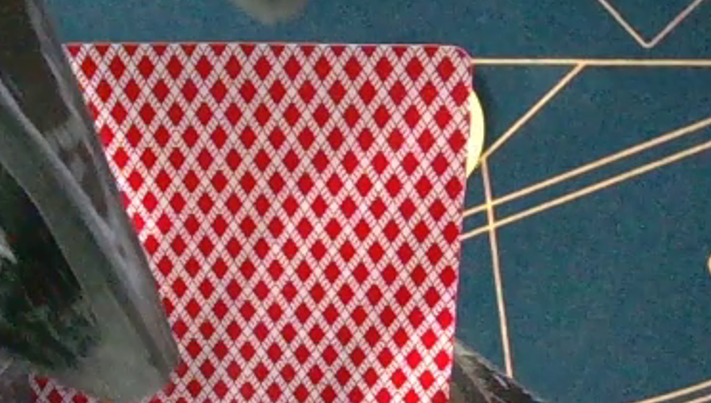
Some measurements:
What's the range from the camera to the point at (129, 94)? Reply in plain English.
Its depth is about 11.0 centimeters.
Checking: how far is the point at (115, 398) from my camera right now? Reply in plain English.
The depth is 9.9 centimeters.
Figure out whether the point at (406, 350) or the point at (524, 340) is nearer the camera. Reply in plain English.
Going with the point at (406, 350).
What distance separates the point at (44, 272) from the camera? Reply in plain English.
It's roughly 8.1 centimeters from the lens.
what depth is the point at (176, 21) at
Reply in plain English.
Estimated at 28.6 centimeters.
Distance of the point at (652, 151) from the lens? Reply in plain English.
Its depth is about 29.2 centimeters.
